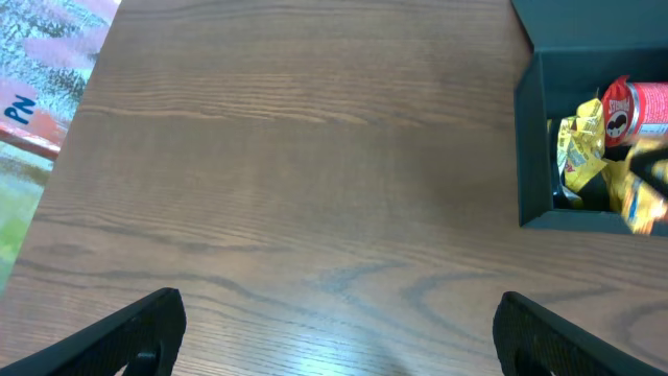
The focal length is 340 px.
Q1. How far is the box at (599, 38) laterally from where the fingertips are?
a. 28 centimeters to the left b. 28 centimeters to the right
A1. b

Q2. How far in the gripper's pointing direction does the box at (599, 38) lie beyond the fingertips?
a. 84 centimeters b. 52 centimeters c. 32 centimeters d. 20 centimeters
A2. c

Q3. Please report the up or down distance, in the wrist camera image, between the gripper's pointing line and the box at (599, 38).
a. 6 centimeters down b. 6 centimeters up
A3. b

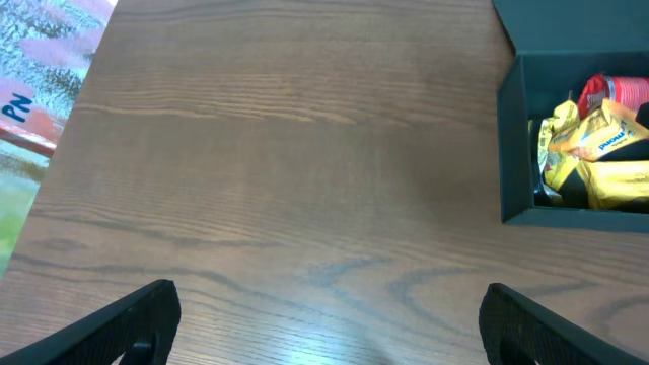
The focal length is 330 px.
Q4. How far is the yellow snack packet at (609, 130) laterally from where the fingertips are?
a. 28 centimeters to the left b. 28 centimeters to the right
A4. b

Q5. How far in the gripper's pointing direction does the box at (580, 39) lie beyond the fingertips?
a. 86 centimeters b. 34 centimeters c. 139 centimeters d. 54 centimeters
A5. b

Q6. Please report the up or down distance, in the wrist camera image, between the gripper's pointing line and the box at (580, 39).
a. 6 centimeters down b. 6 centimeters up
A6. b

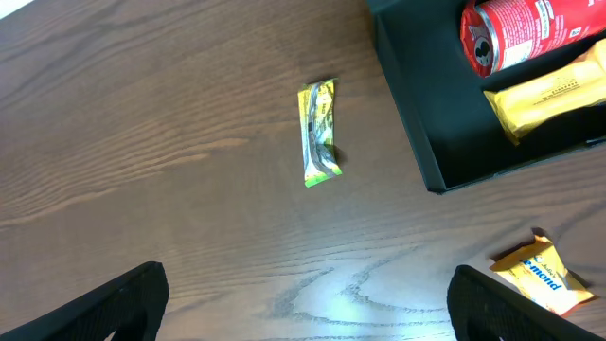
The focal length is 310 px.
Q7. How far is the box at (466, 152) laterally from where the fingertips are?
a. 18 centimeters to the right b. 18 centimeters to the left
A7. a

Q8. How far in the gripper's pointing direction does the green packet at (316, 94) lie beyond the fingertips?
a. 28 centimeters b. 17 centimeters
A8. a

